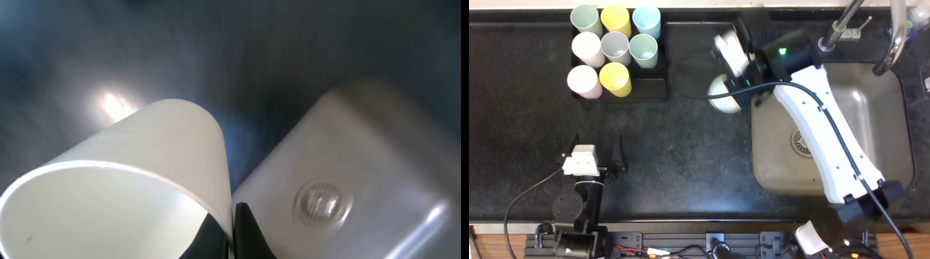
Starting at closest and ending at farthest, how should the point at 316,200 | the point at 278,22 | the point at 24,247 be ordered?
the point at 24,247 → the point at 278,22 → the point at 316,200

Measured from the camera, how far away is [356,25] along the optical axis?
10.61 inches

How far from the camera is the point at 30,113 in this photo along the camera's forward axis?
11.16 inches

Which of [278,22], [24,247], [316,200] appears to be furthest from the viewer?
[316,200]

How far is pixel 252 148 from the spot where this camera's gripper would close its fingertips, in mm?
198

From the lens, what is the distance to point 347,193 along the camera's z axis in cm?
31.1

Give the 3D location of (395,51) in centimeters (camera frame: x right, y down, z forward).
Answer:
(19.6, -9.4, 27.5)

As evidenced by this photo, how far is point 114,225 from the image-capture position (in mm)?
101

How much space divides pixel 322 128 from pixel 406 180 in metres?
0.136

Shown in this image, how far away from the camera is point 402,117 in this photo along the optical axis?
290 millimetres

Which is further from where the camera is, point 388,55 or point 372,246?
point 372,246

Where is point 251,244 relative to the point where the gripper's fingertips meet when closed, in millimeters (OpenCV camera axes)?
(6, -3, -32)

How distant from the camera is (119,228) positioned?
0.102 m

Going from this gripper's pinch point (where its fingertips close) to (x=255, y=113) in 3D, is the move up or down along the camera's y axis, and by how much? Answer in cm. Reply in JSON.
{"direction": "up", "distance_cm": 5.6}

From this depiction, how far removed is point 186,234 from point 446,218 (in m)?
0.378

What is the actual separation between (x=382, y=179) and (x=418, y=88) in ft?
0.395

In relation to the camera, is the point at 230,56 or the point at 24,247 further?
the point at 230,56

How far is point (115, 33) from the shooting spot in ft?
0.887

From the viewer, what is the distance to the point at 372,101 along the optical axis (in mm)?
285

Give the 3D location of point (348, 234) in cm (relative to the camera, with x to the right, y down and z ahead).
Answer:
(16.1, 13.9, 31.7)

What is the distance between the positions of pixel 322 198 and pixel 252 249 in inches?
10.93

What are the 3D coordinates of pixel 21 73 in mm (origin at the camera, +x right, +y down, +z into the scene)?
(-246, -69, 276)

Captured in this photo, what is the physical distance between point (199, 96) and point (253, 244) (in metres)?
0.233

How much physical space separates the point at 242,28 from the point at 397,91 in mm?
202

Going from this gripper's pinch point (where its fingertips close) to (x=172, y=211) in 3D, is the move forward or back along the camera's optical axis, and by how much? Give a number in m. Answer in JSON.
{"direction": "forward", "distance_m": 0.022}

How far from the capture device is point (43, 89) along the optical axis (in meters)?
0.279
